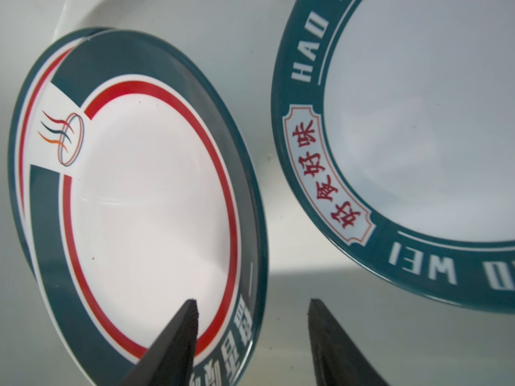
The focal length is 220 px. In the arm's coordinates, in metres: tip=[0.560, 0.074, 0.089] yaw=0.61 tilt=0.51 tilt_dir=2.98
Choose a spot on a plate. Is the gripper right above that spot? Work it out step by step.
Plate: at (421, 94)
Spot straight below the gripper: (284, 252)
Offset right in the picture ≈ 0.071 m
Offset up in the picture ≈ 0.092 m
Picture right, in the arm's axes = (cos(yaw), sin(yaw)) = (cos(0.61), sin(0.61)) = (0.820, 0.573)
Picture up, in the arm's axes = (-sin(yaw), cos(yaw)) = (-0.573, 0.820)
Move = offset right × picture right + offset up × picture up = 0.071 × (0.820, 0.573) + 0.092 × (-0.573, 0.820) = (0.006, 0.116) m
Goal = tip + move = (0.560, 0.074) + (0.006, 0.116) = (0.566, 0.190) m
Distance to move = √(0.006² + 0.116²) = 0.116 m
Lined up (within 0.02 m)? 0.116 ≥ 0.02, so no
